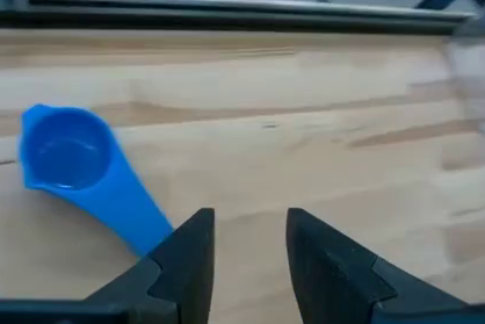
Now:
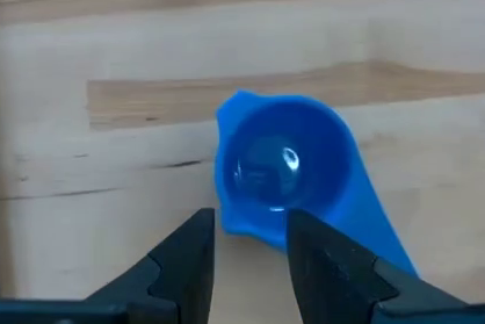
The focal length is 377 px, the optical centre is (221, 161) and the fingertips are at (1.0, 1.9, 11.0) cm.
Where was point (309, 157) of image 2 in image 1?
[86, 149]
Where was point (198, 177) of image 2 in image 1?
[13, 171]
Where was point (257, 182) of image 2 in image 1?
[52, 167]
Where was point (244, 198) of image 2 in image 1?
[41, 173]
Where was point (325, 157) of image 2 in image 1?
[96, 148]
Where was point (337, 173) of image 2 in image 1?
[103, 156]
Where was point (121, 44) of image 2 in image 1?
out of view
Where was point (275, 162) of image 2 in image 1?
[63, 152]
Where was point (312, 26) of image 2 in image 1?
[96, 81]
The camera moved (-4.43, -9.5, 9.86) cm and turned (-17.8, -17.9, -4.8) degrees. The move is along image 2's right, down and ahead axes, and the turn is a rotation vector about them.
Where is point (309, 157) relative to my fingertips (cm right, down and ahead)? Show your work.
Same point in image 1: (86, 149)
Lens distortion: small
Corrected for the turn = (86, 149) rotated by (17.8, 17.9, 4.8) degrees = (212, 24)
Parallax in y = 24 - 157 = -133 px
Pixels from centre = 24 - 161 = -137 px
Depth = (focal length * move down - pixels from centre * move ahead) / parallax = (377 * (-9.5) - (-137) * 9.86) / (-133) = (-3581.5 - (-1350.82)) / (-133) = -2230.68 / (-133) = 16.8 cm
Right of the camera = (x - centre x) * depth / focal length = (309 - 221) * 16.8 / 377 = 3.9 cm
Down from the camera = (y - centre y) * depth / focal length = (157 - 161) * 16.8 / 377 = -0.2 cm
Offset = (right, down, depth) - fingertips = (3.9, -0.2, 16.8) - (1.0, 1.9, 11.0) = (2.9, -2.1, 5.8) cm
Is that point where the fingertips would close? no
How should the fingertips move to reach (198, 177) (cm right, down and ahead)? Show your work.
Same point in image 1: (13, 171)
Lens distortion: small
Corrected for the turn = (13, 171) rotated by (17.8, 17.9, 4.8) degrees = (147, 44)
Parallax in y = 44 - 177 = -133 px
Pixels from centre = 44 - 161 = -117 px
Depth = (focal length * move down - pixels from centre * move ahead) / parallax = (377 * (-9.5) - (-117) * 9.86) / (-133) = (-3581.5 - (-1153.62)) / (-133) = -2427.88 / (-133) = 18.3 cm
Right of the camera = (x - centre x) * depth / focal length = (198 - 221) * 18.3 / 377 = -1.1 cm
Down from the camera = (y - centre y) * depth / focal length = (177 - 161) * 18.3 / 377 = 0.8 cm
Offset = (right, down, depth) - fingertips = (-1.1, 0.8, 18.3) - (1.0, 1.9, 11.0) = (-2.1, -1.1, 7.3) cm
Is that point where the fingertips would close? no
